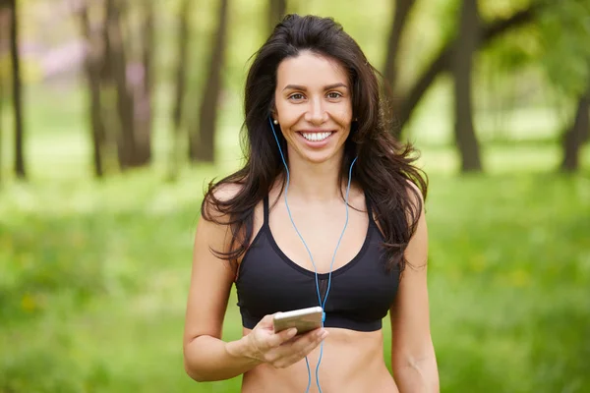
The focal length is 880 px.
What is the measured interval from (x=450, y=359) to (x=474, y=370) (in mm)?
226

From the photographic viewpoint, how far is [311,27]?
2881 mm

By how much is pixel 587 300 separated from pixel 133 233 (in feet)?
17.9

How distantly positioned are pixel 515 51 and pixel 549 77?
1083cm

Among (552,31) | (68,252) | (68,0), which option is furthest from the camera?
(68,0)

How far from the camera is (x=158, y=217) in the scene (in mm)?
11648

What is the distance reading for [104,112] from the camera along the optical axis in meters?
21.9

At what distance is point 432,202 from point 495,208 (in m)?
1.10

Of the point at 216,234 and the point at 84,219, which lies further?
the point at 84,219

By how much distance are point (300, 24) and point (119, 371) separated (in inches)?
153

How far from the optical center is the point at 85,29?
20609 millimetres

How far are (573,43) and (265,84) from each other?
12.3 m

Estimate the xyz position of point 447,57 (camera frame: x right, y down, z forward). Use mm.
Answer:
(3563, -3242, 20422)

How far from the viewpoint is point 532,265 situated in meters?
8.94

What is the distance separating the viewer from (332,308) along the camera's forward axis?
277 cm

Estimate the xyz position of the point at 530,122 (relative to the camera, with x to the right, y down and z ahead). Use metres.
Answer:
(16.39, -5.17, 61.00)

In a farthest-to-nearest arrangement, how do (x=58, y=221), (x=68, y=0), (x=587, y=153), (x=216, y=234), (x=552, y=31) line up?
(x=587, y=153), (x=68, y=0), (x=552, y=31), (x=58, y=221), (x=216, y=234)

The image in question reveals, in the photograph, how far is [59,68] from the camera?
4834 centimetres

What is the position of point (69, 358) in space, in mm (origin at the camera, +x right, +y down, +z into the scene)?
(-1628, 1167, 6320)

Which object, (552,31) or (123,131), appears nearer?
(552,31)

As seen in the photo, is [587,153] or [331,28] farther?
[587,153]

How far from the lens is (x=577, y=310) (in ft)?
24.2

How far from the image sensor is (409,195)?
3043 mm
